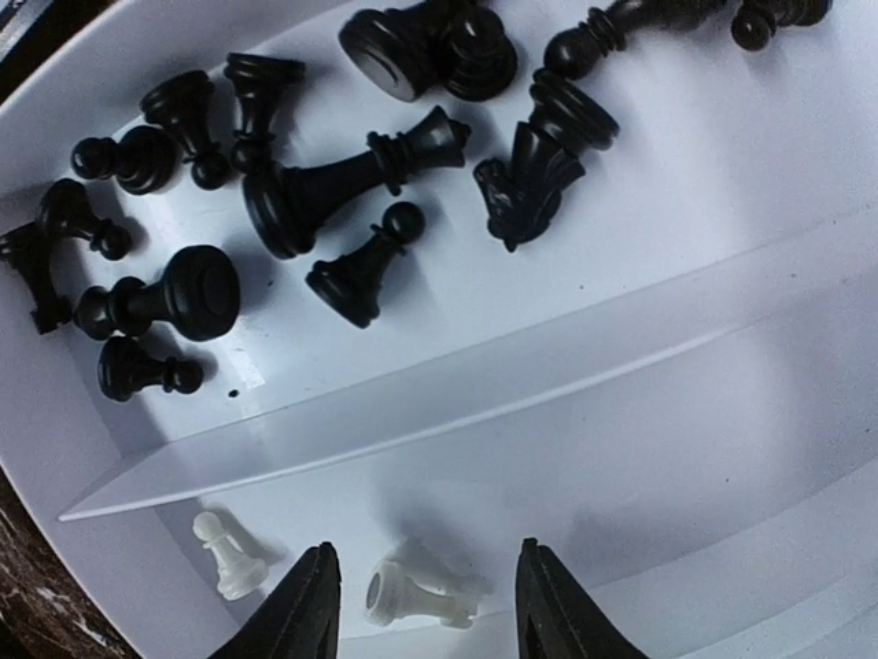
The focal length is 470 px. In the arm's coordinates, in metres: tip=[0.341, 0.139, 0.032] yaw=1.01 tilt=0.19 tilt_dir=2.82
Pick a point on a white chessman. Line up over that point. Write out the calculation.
White chessman: at (394, 597)
Where the gripper would land: (431, 525)
Offset right in the picture ≈ -0.009 m
Offset up in the picture ≈ -0.016 m
Picture right, in the arm's axes = (cos(yaw), sin(yaw)) = (cos(1.01), sin(1.01)) = (0.532, 0.847)
Picture up, in the arm's axes = (-sin(yaw), cos(yaw)) = (-0.847, 0.532)
Move = offset right · picture right + offset up · picture up = -0.009 · (0.532, 0.847) + (-0.016) · (-0.847, 0.532) = (0.009, -0.016) m
Goal = tip + move = (0.341, 0.139) + (0.009, -0.016) = (0.350, 0.123) m
Length of the move = √(0.009² + (-0.016)²) = 0.018 m
Lined up already (within 0.02 m)? 0.018 < 0.02, so yes
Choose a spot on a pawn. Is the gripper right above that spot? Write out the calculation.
Pawn: at (174, 106)
Where the gripper would land: (431, 525)
Offset right in the picture ≈ -0.049 m
Offset up in the picture ≈ 0.097 m
Picture right, in the arm's axes = (cos(yaw), sin(yaw)) = (cos(1.01), sin(1.01)) = (0.532, 0.847)
Picture up, in the arm's axes = (-sin(yaw), cos(yaw)) = (-0.847, 0.532)
Move = offset right · picture right + offset up · picture up = -0.049 · (0.532, 0.847) + 0.097 · (-0.847, 0.532) = (-0.108, 0.010) m
Goal = tip + move = (0.341, 0.139) + (-0.108, 0.010) = (0.233, 0.149) m
Length of the move = √((-0.108)² + 0.010²) = 0.108 m
Lined up (within 0.02 m)? 0.108 ≥ 0.02, so no
